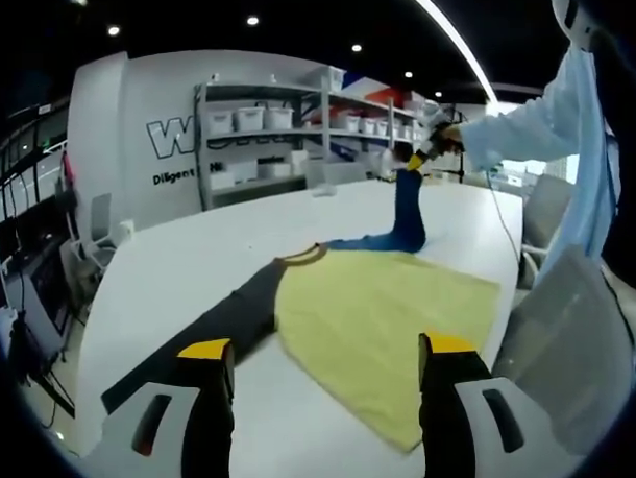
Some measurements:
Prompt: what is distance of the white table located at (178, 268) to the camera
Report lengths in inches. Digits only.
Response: 18.6

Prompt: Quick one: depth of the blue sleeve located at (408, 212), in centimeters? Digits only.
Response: 51.5

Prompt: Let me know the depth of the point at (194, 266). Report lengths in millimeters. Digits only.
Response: 482

